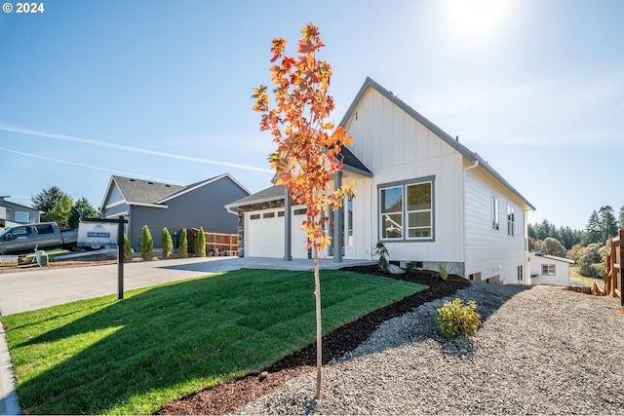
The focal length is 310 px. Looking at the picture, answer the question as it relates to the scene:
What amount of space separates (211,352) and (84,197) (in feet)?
136

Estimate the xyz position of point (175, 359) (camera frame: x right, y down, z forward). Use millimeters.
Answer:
(-1459, 1620, 3297)

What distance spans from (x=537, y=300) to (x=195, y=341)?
6.58 m

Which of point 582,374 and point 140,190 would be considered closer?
point 582,374

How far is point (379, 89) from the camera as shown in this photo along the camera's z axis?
32.4ft

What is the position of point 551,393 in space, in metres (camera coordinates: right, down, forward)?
(2.13, 1.65, 2.75)

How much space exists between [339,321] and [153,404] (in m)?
2.39

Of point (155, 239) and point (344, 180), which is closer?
point (344, 180)

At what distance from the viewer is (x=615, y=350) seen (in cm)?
380

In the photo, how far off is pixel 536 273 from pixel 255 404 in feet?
107

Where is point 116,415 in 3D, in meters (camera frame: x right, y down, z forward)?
(-1.56, 1.65, 2.47)

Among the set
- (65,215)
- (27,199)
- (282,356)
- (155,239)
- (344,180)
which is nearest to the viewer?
(282,356)

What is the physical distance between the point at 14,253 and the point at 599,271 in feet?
180

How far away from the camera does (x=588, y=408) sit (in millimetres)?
2537

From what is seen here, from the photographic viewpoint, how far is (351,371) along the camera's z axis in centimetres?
304

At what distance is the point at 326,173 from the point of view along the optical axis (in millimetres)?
2893

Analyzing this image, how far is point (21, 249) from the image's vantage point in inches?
647

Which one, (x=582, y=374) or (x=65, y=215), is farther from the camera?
(x=65, y=215)

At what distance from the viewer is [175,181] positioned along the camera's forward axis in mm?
27016

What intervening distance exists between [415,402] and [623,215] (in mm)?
75710

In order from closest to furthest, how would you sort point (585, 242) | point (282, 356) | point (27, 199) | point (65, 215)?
point (282, 356), point (65, 215), point (27, 199), point (585, 242)

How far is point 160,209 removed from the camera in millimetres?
21547

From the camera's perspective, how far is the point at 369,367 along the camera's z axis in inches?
123
